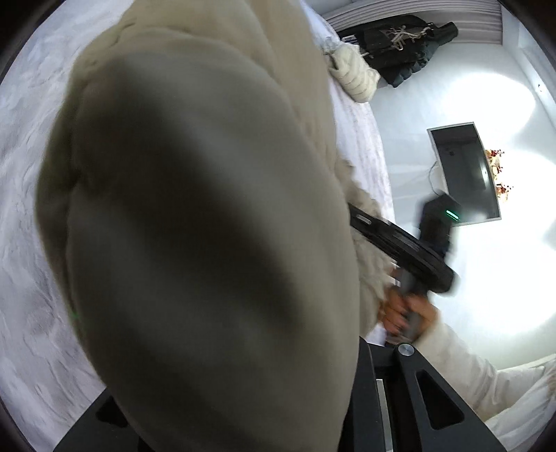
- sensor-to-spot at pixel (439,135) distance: 109.7 cm
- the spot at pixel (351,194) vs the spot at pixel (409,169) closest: The spot at pixel (351,194)
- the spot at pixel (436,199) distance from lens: 23.3 cm
